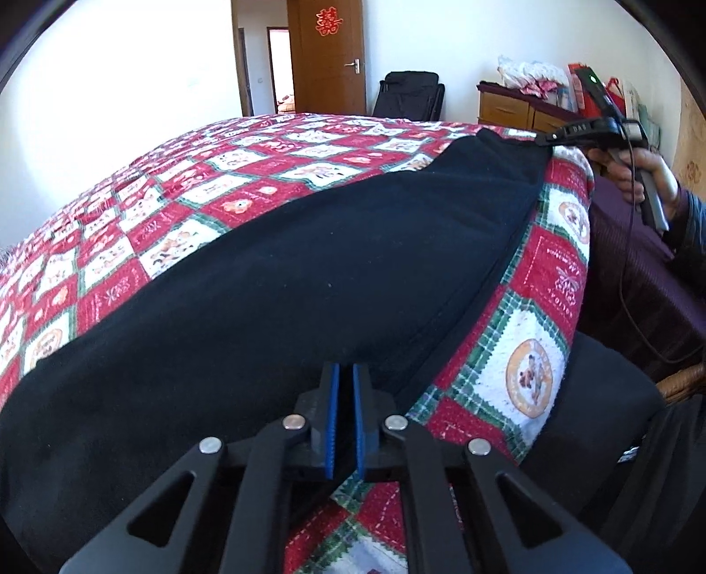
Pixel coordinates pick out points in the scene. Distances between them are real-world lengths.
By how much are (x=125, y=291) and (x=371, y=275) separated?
205 millimetres

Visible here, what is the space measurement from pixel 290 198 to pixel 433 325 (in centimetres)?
18.4

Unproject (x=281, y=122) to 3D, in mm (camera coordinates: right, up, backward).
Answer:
(-209, 591, -733)

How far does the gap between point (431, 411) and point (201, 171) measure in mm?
486

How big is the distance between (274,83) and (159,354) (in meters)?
4.94

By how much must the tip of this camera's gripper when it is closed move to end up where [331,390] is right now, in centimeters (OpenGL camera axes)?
(-0.5, 0.3, 3.7)

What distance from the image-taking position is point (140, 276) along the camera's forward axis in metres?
0.19

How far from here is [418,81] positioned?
1.62m

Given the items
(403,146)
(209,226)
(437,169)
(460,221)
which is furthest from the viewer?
(403,146)

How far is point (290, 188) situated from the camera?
269 mm

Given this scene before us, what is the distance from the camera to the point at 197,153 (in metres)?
0.49

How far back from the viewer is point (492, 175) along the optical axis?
0.797ft

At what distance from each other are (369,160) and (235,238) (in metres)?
0.25

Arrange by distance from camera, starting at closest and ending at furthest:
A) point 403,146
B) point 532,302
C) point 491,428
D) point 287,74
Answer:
point 491,428 → point 532,302 → point 403,146 → point 287,74

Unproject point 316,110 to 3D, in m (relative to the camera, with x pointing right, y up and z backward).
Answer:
(-0.305, 2.079, -2.407)

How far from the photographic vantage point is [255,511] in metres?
0.04

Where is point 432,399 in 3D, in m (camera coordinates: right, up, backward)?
(0.046, -0.052, -0.130)

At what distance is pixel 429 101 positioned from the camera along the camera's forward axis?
63.65 inches

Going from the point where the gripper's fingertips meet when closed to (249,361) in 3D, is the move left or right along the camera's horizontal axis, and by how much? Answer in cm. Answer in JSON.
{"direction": "left", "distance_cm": 4.4}

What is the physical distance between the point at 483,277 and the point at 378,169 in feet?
0.68

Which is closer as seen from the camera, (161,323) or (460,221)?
(161,323)

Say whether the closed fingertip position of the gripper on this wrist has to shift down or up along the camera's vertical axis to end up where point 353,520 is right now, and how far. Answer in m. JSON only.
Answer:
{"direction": "down", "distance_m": 0.061}

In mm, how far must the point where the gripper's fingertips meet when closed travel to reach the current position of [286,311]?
44

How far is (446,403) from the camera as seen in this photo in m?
0.13

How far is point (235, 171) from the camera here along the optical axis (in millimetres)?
349

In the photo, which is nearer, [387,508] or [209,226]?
[387,508]
